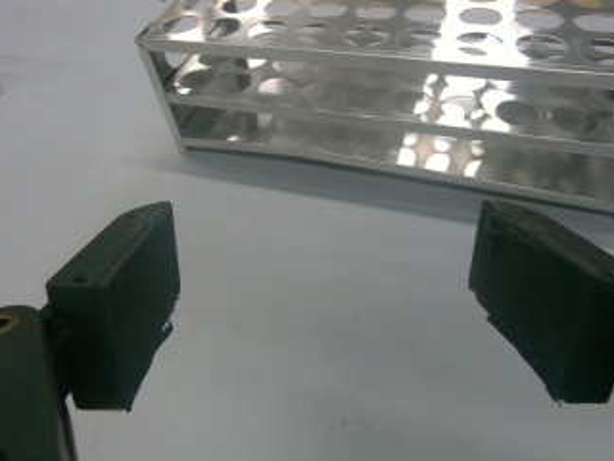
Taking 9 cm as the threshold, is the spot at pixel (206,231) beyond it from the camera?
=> yes
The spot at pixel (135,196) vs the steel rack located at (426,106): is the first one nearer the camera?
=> no
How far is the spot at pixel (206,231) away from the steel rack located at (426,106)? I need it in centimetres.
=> Somewhere around 12.3 cm.
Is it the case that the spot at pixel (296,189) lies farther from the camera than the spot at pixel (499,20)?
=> yes
